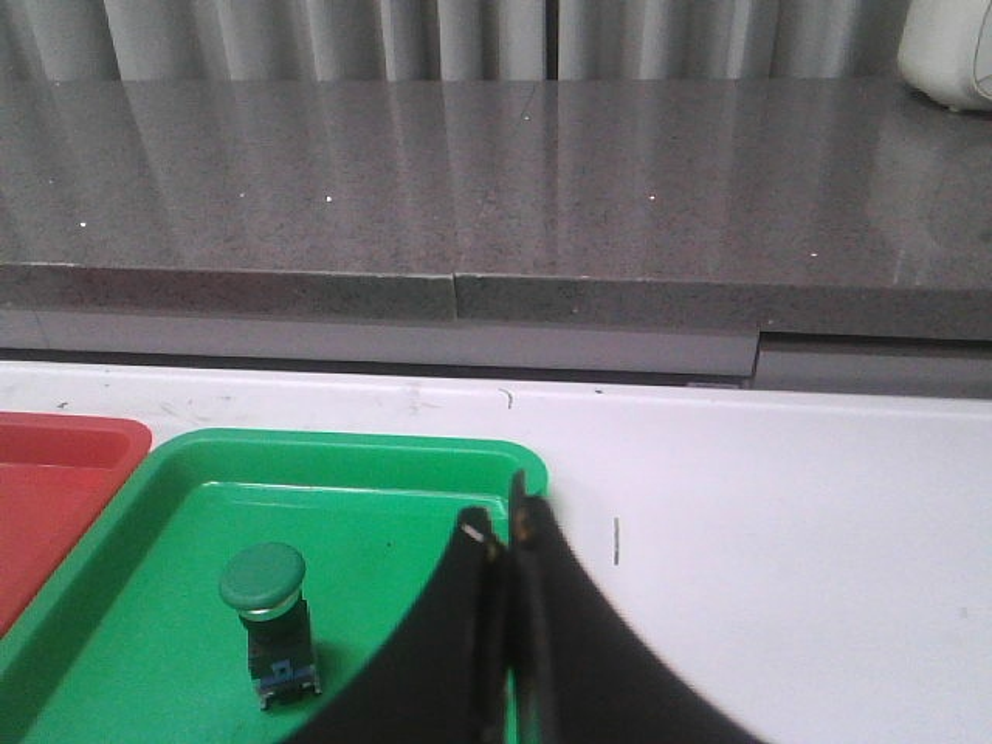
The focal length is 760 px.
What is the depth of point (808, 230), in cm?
60.4
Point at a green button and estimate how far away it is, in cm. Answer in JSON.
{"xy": [264, 574], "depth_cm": 34.3}
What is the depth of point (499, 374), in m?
0.621
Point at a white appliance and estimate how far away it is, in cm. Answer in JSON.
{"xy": [946, 50], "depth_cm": 83.0}
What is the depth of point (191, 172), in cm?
77.9
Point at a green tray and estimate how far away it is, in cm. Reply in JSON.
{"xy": [126, 651], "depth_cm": 40.1}
